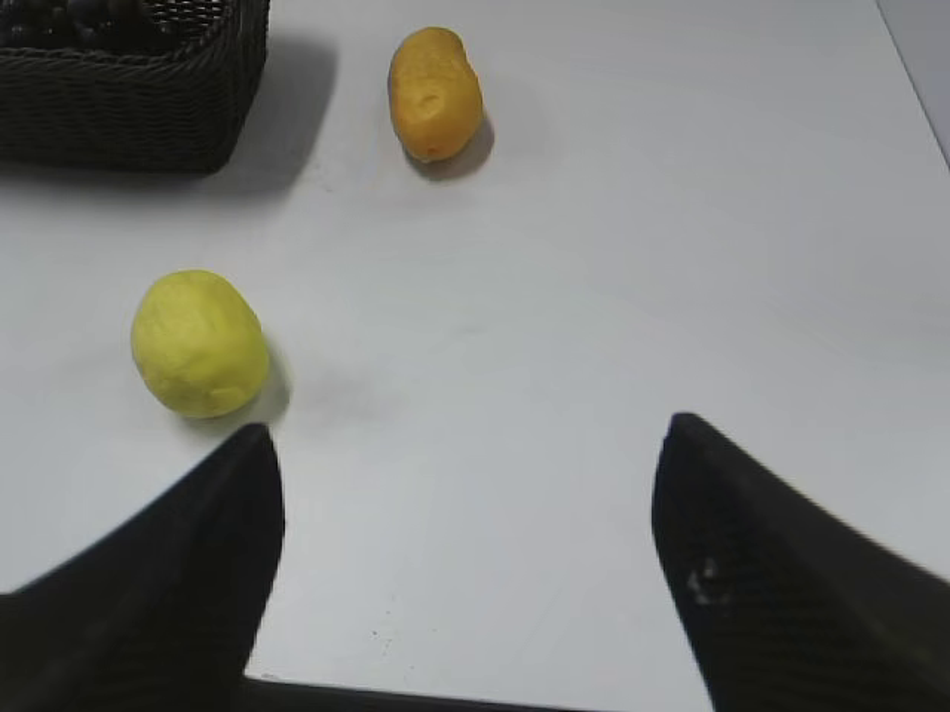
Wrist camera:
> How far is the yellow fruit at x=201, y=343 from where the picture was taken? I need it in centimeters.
35.6
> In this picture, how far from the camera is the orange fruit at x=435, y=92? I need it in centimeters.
48.3
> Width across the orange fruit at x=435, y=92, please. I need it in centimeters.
6.2
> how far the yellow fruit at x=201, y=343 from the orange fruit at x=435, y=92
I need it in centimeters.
23.3
